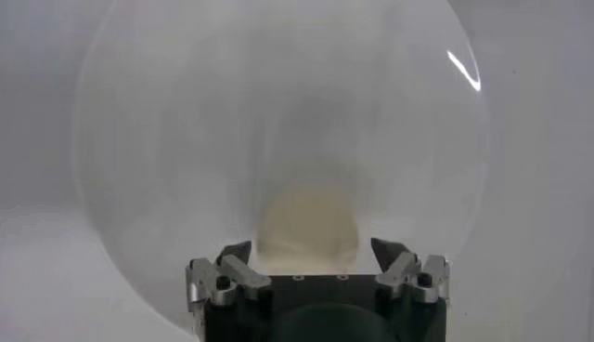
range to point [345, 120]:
25 centimeters
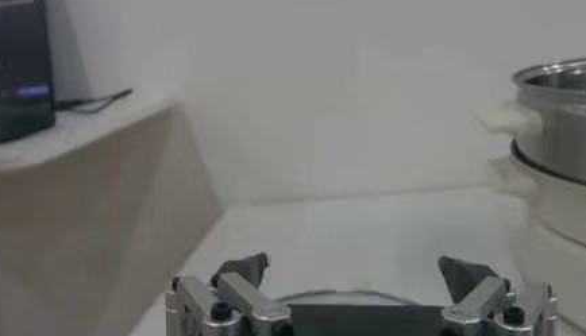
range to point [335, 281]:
53 centimeters
